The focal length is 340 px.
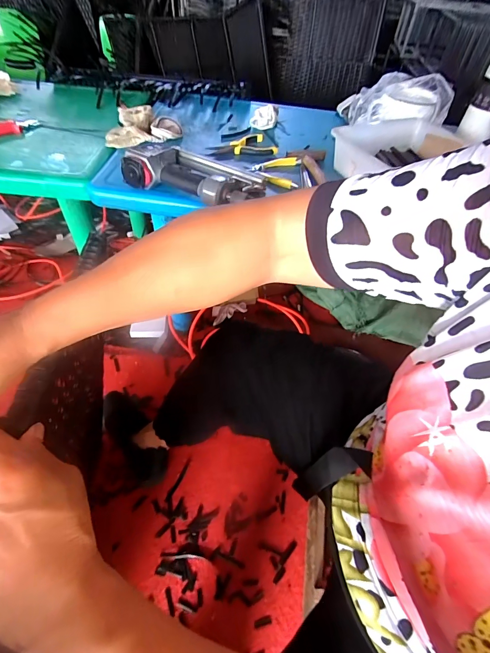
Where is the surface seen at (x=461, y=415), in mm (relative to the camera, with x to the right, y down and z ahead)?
(145, 59, 226)

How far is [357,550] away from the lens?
327 mm

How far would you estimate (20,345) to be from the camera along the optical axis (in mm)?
218

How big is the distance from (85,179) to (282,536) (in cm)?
86.3

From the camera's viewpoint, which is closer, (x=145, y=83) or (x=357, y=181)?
(x=357, y=181)

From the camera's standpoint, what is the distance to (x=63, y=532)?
0.186 m

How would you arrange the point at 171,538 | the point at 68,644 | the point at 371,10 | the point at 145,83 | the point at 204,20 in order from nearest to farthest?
the point at 68,644, the point at 171,538, the point at 145,83, the point at 204,20, the point at 371,10

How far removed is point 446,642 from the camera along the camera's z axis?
199 millimetres

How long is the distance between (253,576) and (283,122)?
1098 millimetres

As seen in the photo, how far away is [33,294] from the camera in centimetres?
108.1

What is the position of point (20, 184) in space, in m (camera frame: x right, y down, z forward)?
(-0.451, -0.286, 0.681)

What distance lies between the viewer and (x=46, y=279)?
3.865 ft

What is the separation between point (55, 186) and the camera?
2.288ft

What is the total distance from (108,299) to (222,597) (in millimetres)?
709

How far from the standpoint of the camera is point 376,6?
5.827 ft

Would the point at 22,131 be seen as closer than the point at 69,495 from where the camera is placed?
No

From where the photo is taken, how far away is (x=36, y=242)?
4.329 ft

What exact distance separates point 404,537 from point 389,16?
2.522m

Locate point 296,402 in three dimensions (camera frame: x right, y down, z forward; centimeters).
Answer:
(7.4, 10.9, 48.7)

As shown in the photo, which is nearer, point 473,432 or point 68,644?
point 68,644

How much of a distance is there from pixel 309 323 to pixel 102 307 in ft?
1.153

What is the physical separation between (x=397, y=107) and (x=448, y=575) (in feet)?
3.280

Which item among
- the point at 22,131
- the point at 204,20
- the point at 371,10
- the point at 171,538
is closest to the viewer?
the point at 171,538
